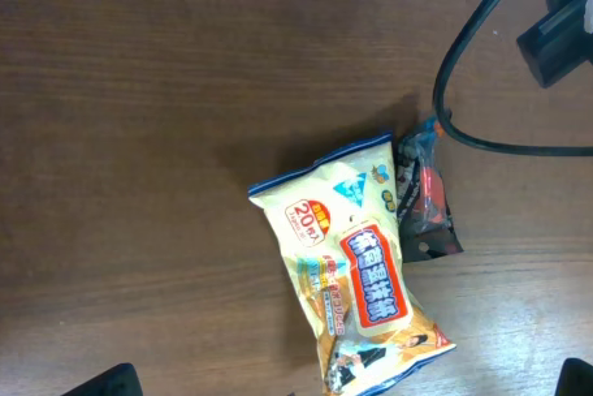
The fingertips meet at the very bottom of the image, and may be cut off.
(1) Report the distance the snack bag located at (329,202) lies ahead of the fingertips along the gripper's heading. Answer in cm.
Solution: Approximately 26.3 centimetres.
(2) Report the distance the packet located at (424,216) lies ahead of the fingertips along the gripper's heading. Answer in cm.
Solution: Approximately 27.9 centimetres.
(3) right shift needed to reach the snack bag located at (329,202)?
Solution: No.
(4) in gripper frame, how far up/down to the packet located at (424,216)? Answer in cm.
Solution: In the end effector's frame, the vertical correction needed to align with the packet located at (424,216) is 8.0 centimetres down.
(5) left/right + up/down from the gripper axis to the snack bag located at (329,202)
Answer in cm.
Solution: Go 1.9 centimetres to the left and 6.0 centimetres down.
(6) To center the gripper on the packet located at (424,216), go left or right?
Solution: Right for the packet located at (424,216).
